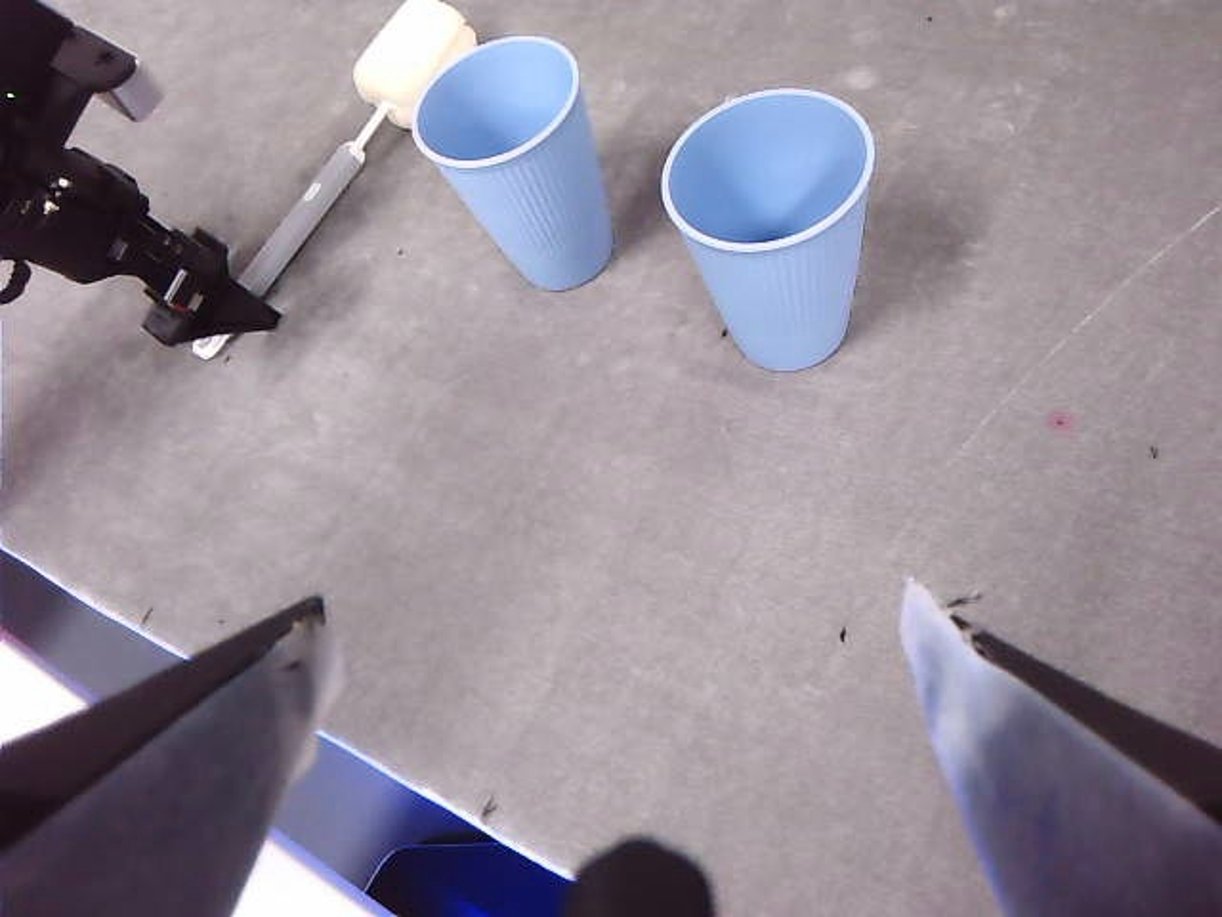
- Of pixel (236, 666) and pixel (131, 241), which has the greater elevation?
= pixel (236, 666)
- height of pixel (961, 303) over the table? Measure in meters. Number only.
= 0.000
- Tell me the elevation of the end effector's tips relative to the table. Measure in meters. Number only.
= 0.232
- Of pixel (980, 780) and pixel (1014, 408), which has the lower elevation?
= pixel (1014, 408)
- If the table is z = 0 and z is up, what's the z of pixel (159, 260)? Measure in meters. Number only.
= 0.079
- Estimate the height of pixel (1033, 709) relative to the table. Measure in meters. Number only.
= 0.263
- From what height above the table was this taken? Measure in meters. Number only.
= 0.358
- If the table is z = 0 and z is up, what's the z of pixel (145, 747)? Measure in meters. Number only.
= 0.294
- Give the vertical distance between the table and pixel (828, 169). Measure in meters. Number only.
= 0.079
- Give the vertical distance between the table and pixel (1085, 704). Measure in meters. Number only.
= 0.266
